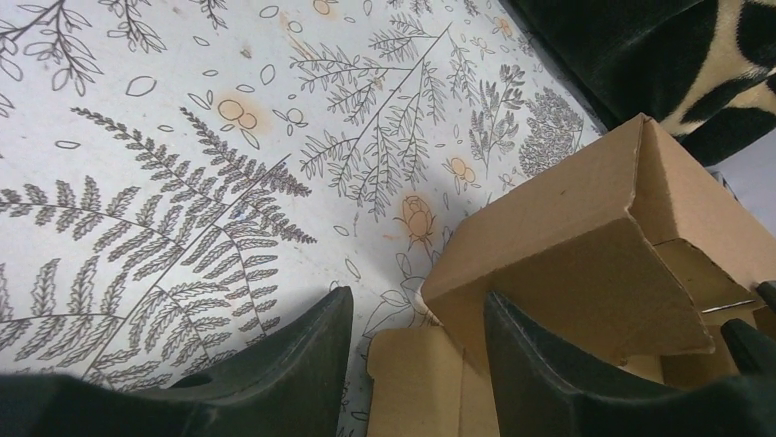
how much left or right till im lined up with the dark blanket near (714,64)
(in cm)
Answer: right by 19.4 centimeters
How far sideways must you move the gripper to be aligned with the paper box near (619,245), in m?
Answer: right by 0.053 meters
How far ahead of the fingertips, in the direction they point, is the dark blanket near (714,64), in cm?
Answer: about 19.2 centimeters
